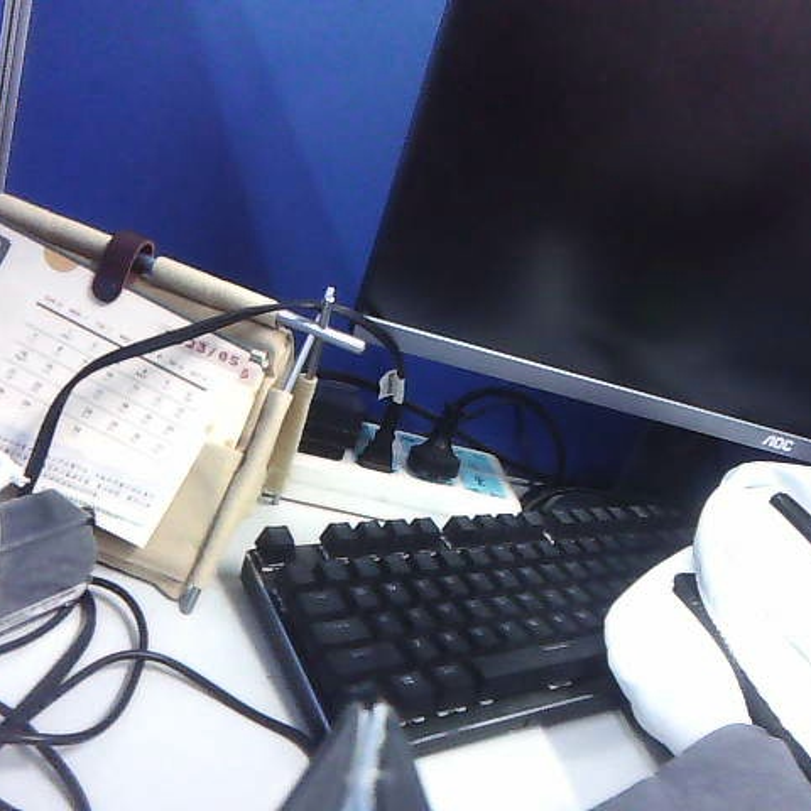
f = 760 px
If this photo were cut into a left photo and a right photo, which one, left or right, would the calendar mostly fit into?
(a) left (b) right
a
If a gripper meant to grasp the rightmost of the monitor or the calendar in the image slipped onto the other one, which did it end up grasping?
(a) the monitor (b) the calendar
b
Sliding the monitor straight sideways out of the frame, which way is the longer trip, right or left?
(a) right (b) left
b
